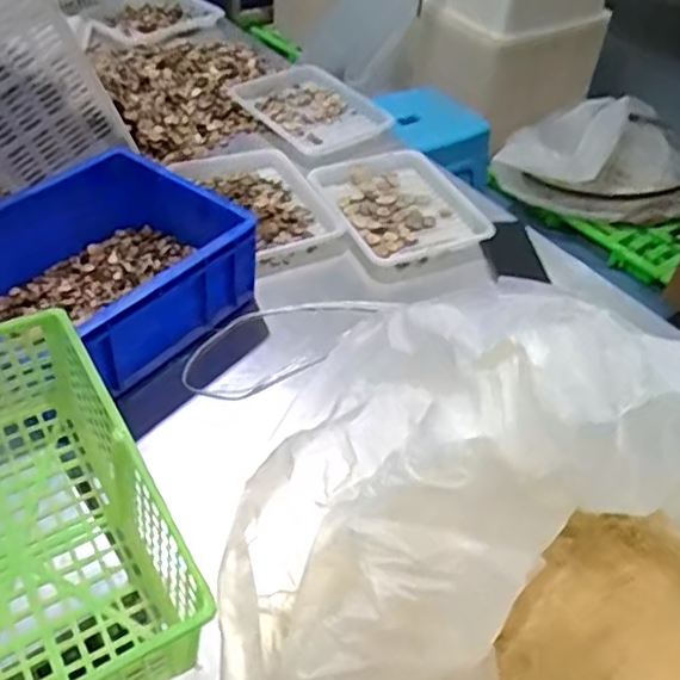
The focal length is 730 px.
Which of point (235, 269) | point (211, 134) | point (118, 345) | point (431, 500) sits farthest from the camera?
point (211, 134)

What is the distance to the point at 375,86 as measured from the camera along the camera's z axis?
2286mm

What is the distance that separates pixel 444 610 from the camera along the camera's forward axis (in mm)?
418

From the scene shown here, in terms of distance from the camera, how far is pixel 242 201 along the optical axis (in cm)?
108.0

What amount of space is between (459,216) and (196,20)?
2.548 feet

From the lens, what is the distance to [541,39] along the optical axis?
2096 millimetres

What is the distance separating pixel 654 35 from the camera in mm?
2272

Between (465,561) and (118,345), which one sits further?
(118,345)

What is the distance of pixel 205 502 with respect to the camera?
2.673 ft

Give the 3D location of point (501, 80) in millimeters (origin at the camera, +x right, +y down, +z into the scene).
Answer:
(467, -749, 2099)

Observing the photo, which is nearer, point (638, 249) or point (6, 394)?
point (6, 394)

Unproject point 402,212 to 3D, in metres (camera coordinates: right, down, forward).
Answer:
(0.094, -0.190, 1.087)

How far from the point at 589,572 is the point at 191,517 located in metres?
0.418

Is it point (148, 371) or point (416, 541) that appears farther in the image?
point (148, 371)

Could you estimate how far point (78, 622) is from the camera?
0.553 meters

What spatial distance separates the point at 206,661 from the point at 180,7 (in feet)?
4.398

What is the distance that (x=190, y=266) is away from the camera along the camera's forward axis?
2.664 ft

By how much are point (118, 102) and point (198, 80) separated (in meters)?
0.246

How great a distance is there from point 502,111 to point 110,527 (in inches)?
75.78

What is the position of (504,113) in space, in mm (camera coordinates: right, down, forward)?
(497, -685, 2204)

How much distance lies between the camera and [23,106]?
3.196ft

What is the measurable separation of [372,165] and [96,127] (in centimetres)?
42.2

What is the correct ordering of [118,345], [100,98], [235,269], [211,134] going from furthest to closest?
[211,134], [100,98], [235,269], [118,345]
